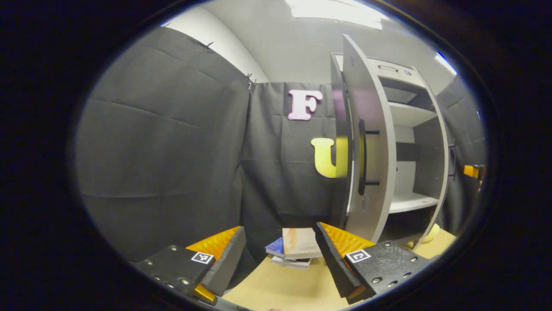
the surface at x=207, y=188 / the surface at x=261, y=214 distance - 46cm
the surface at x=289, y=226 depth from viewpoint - 89cm
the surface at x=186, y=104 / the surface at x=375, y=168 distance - 84cm
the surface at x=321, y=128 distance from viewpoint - 93cm
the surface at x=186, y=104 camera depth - 58cm
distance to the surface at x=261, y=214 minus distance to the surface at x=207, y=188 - 23cm
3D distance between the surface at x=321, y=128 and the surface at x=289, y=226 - 83cm
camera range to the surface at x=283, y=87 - 109cm
